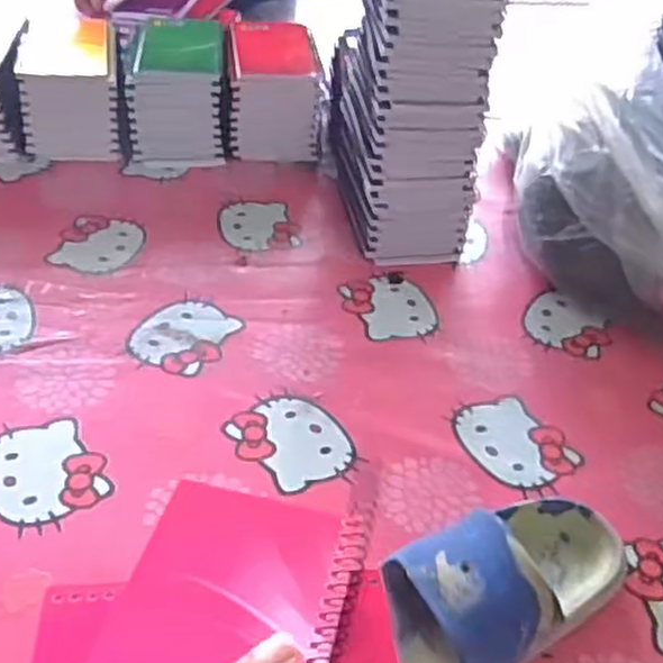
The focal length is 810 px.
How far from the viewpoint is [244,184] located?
0.790 metres

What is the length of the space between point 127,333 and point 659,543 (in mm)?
400

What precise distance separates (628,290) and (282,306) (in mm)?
279

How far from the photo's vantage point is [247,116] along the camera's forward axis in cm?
79.3

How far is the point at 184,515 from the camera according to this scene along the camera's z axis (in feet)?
1.092

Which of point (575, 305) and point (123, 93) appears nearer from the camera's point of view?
point (575, 305)

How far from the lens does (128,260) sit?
2.262ft

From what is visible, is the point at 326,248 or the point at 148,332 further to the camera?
the point at 326,248

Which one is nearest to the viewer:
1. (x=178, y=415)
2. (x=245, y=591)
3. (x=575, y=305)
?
(x=245, y=591)

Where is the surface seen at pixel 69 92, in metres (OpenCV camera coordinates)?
(-0.252, -0.229, 0.757)

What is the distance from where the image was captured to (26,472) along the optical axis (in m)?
0.517

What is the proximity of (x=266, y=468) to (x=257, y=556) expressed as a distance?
0.220m

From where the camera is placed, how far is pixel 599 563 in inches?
19.27

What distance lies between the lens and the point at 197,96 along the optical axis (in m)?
0.764

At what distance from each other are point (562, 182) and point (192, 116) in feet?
1.171

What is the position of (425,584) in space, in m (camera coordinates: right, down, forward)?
(0.050, 0.136, 0.442)

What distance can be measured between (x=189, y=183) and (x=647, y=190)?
1.389ft

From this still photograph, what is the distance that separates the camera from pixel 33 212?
2.373 feet

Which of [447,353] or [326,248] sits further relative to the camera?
[326,248]

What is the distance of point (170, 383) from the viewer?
58.4cm

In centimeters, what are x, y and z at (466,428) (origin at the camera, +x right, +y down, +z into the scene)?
(9.6, 6.9, 58.0)

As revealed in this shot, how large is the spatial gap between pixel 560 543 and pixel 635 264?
248 millimetres

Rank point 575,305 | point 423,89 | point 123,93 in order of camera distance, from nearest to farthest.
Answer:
point 423,89 < point 575,305 < point 123,93
